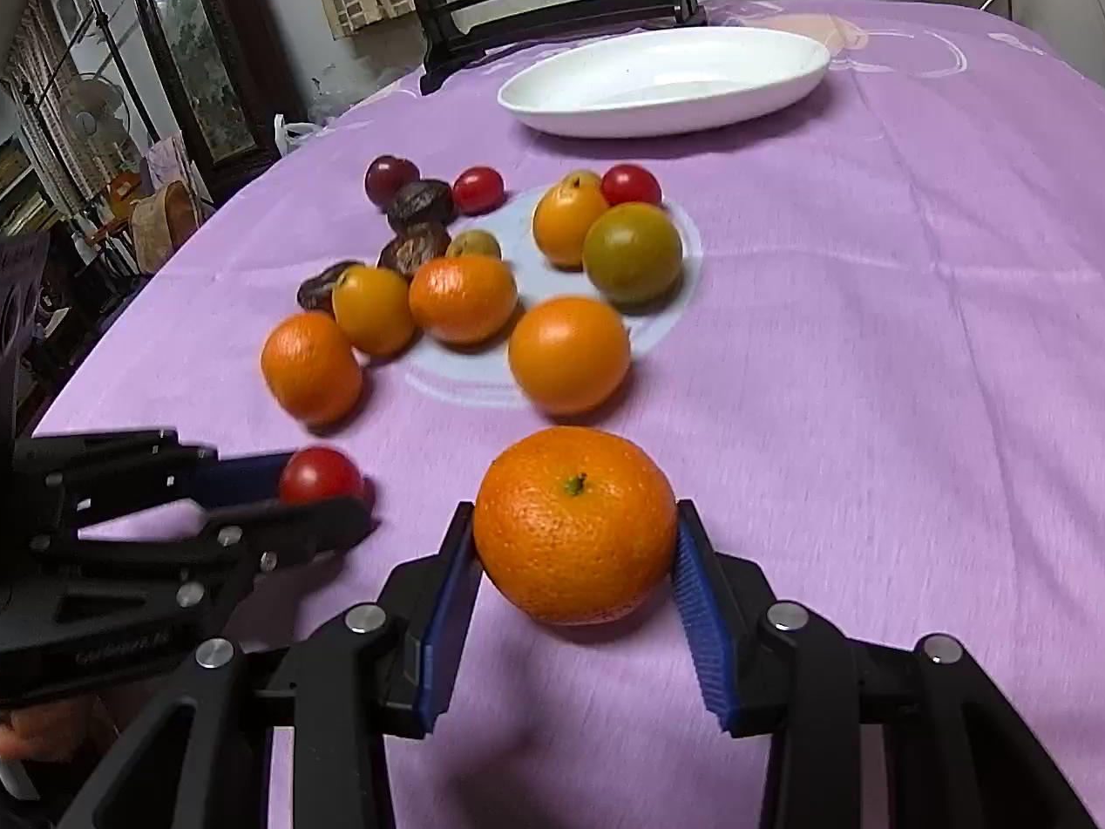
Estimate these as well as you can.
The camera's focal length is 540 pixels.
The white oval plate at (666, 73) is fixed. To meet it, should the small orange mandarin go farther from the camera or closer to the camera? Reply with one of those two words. farther
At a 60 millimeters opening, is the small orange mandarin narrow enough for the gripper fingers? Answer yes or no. Yes
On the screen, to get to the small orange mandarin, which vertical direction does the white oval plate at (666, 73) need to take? down
